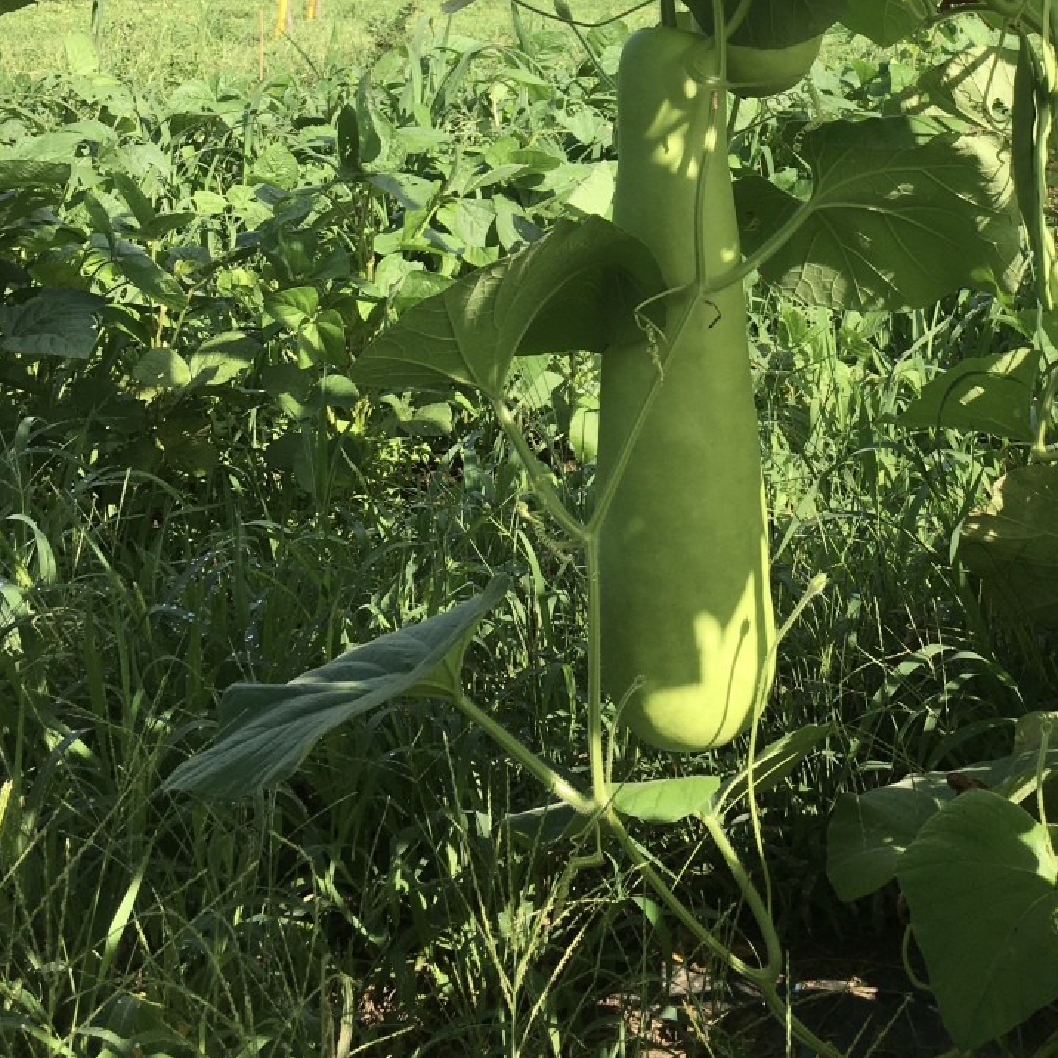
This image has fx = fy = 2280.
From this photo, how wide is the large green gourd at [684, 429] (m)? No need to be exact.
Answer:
0.1 meters
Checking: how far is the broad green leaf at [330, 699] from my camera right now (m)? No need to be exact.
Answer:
1.3 meters
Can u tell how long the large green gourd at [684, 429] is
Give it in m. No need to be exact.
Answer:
0.4 meters
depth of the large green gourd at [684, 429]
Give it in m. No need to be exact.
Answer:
1.3 meters
